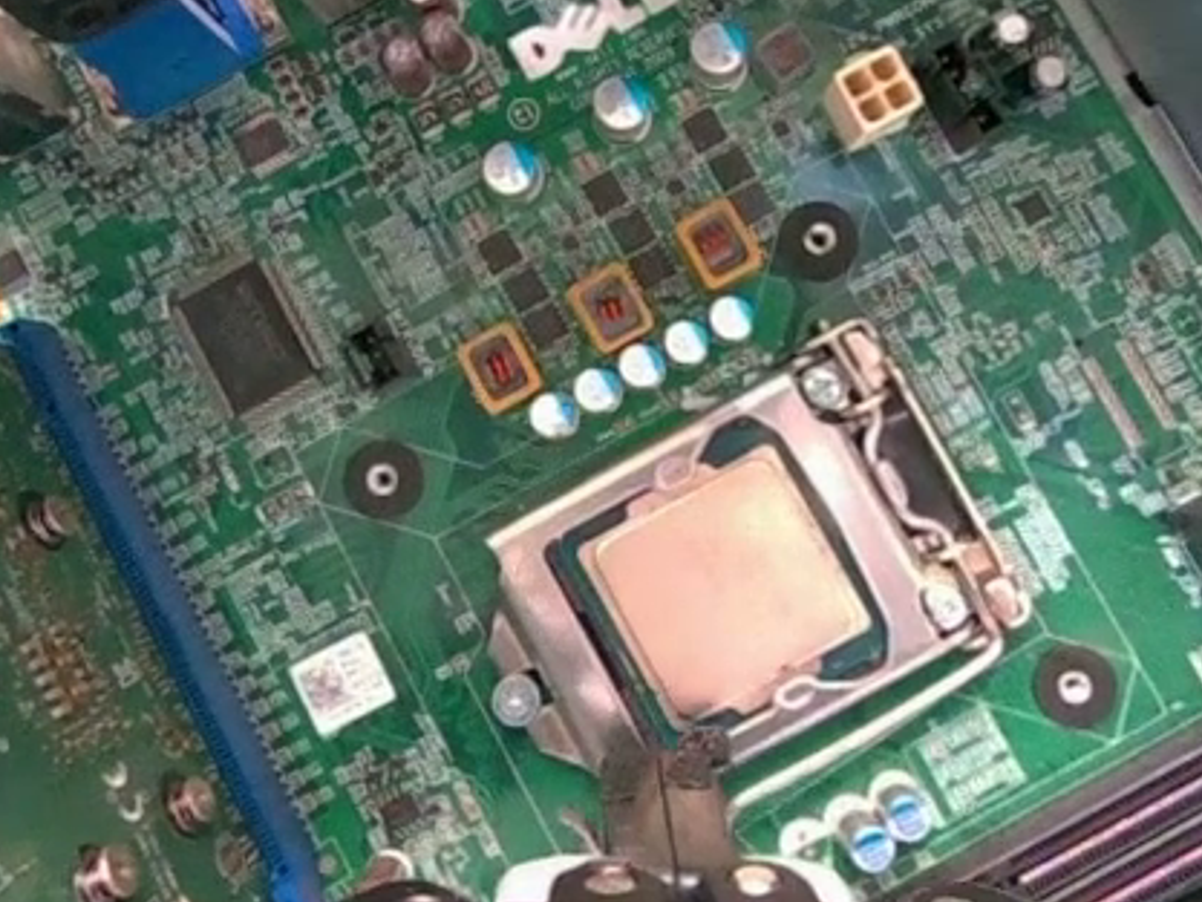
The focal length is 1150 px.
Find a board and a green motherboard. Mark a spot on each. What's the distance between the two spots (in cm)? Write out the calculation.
Board: at (1067, 332), depth ≈ 17.0 cm
Green motherboard: at (286, 275), depth ≈ 17.6 cm
Offset in the image plane ≈ 11.9 cm
Depth offset = 17.6 - 17.0 = 0.6 cm
Total distance = √(offset in the image plane² + depth offset²) = √(11.9² + 0.6²) = 11.9 cm
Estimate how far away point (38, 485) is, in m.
0.153
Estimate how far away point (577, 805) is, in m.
0.168
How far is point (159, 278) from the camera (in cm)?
17.7
